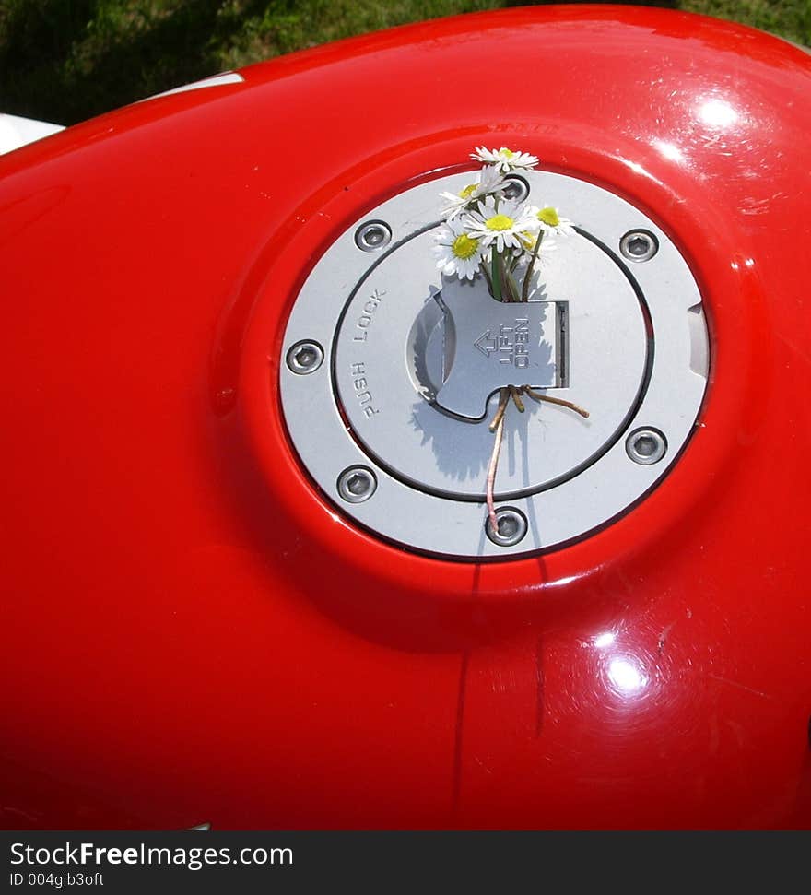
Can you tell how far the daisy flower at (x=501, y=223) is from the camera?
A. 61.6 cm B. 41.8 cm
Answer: B
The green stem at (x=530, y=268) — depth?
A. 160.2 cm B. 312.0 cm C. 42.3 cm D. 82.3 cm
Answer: C
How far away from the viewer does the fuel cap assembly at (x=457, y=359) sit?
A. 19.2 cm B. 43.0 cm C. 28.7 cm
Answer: B
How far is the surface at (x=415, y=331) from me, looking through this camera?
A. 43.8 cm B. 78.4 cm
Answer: A
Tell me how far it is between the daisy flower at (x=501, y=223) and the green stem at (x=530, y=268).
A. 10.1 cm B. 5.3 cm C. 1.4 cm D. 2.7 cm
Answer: C
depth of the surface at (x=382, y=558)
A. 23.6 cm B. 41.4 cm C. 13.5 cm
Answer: B
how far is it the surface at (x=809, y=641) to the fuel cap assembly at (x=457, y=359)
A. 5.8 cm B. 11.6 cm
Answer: B
